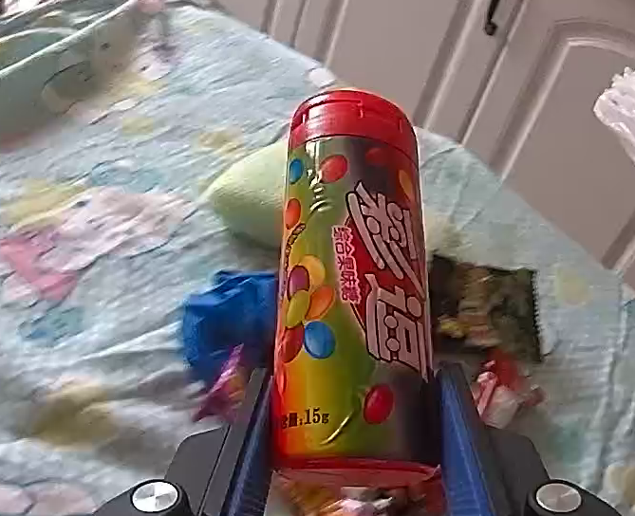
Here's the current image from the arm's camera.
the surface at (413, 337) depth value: 114 millimeters.
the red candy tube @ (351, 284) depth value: 115 millimeters.
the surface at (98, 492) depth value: 186 millimeters.
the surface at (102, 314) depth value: 246 millimeters.
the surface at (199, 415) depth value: 212 millimeters.
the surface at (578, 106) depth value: 766 millimeters.
